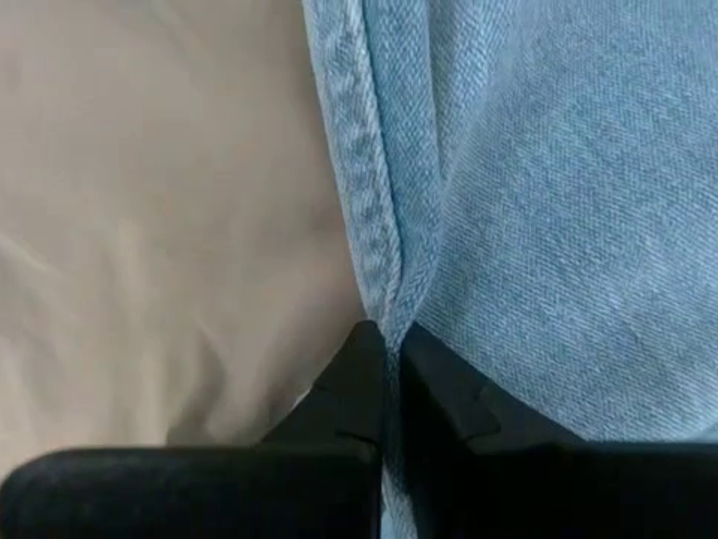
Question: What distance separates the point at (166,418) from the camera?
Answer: roughly 150 millimeters

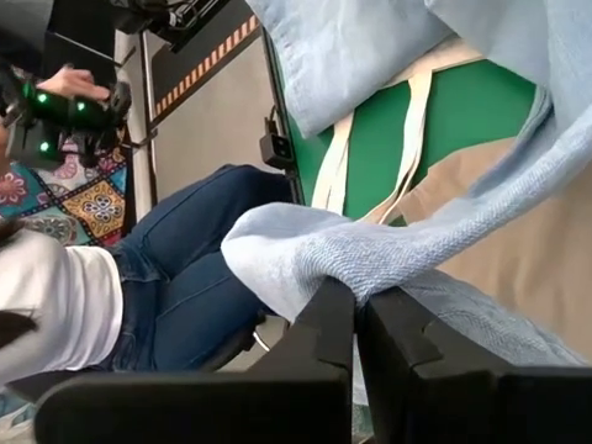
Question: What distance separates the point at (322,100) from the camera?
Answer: roughly 583 millimeters

